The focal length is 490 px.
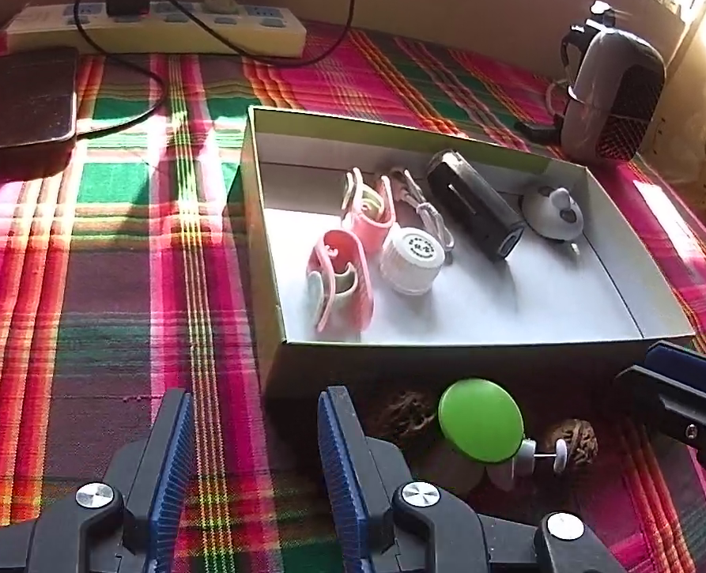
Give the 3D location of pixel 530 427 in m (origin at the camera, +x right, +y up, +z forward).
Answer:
(0.080, -0.060, 0.199)

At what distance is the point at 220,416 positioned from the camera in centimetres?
16.2

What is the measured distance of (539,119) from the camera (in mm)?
470

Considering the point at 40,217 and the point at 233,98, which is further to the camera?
the point at 233,98

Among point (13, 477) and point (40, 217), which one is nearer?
point (13, 477)

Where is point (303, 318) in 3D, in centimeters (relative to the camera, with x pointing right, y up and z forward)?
(-2.0, -1.3, 19.9)

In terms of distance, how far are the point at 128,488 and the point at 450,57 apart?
1.872 feet

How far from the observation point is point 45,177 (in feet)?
0.69

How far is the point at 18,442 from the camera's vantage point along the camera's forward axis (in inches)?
5.04

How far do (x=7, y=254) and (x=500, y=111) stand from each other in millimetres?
437

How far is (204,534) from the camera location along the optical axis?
133mm

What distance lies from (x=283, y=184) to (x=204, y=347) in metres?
0.11

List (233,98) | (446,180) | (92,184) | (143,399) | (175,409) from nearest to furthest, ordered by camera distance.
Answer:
(175,409), (143,399), (92,184), (446,180), (233,98)

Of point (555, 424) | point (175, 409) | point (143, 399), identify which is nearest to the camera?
point (175, 409)

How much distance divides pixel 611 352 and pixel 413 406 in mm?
114

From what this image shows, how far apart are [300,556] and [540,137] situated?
41.1 centimetres

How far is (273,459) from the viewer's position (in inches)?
6.19

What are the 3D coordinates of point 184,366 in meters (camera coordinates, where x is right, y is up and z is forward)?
(-0.061, -0.030, 0.169)

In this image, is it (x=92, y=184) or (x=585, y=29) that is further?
(x=585, y=29)

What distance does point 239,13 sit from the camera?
37.6 centimetres

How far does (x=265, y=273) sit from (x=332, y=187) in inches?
4.02

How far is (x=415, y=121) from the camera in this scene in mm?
363

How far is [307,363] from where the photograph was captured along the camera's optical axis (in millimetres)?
157
